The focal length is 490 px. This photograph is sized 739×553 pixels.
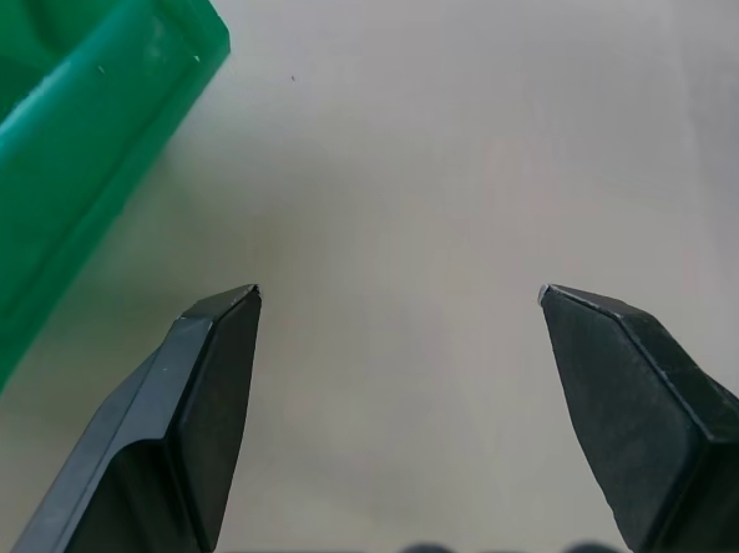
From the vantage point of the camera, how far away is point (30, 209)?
0.316 ft

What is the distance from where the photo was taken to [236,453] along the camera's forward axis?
0.081m

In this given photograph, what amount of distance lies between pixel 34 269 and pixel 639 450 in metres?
0.116

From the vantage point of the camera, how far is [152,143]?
122 millimetres

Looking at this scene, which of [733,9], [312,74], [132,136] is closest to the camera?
[132,136]

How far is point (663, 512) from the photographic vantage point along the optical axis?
6.6 cm

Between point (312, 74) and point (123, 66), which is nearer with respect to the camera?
point (123, 66)

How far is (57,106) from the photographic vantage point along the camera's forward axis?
3.80 inches

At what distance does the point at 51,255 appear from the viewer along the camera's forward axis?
0.103 m

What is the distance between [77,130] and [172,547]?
3.36 inches

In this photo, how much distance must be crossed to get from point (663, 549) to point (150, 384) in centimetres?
7.2

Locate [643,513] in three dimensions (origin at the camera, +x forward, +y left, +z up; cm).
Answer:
(6.9, -3.9, -3.4)

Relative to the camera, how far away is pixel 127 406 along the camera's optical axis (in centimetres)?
6.2

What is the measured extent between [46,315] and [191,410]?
0.061 m

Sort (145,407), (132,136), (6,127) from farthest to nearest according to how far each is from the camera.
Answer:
(132,136)
(6,127)
(145,407)

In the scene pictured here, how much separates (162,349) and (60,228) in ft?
0.176

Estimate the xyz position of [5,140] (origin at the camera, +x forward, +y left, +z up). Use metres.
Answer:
(0.089, 0.068, 0.025)

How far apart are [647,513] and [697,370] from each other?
2.1 centimetres

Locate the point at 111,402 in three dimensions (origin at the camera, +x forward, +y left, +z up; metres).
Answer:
(0.063, 0.034, -0.017)

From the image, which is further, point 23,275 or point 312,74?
point 312,74

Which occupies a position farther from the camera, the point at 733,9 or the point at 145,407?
the point at 733,9

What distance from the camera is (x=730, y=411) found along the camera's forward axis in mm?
62

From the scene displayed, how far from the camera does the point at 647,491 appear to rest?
2.69 inches
